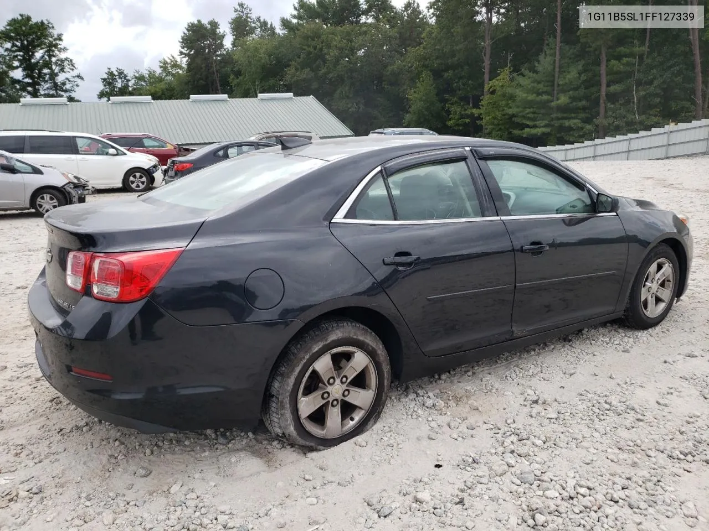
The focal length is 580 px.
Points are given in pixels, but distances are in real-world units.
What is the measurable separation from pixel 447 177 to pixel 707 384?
210 cm

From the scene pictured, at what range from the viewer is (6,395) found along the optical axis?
3.59 metres

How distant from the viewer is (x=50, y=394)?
11.8 feet

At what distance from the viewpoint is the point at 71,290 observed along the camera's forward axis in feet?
8.55

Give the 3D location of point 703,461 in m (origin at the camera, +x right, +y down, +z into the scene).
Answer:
(1.71, 0.96, 2.82)

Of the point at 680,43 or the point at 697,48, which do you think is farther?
the point at 680,43

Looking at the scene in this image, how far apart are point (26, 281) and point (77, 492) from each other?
453 cm

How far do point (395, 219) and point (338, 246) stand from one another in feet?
1.44

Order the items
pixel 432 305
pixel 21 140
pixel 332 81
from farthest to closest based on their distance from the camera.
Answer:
pixel 332 81 → pixel 21 140 → pixel 432 305

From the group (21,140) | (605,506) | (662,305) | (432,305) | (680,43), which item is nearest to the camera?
(605,506)

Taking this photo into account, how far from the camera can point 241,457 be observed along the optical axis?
2.92 meters

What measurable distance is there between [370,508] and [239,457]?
77 centimetres

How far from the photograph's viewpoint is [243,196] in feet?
9.65

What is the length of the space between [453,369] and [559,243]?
42.2 inches

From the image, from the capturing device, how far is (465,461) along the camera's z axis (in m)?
2.86

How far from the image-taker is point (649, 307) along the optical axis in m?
4.45

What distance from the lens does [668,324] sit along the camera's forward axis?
465cm

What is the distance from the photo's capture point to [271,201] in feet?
9.27

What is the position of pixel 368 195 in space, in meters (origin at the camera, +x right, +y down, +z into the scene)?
(0.08, -0.37, 3.06)

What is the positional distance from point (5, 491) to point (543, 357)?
130 inches

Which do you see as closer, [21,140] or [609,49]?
[21,140]

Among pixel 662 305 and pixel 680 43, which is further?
pixel 680 43

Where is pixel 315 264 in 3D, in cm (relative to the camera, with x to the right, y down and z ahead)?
(-19, 0, 273)
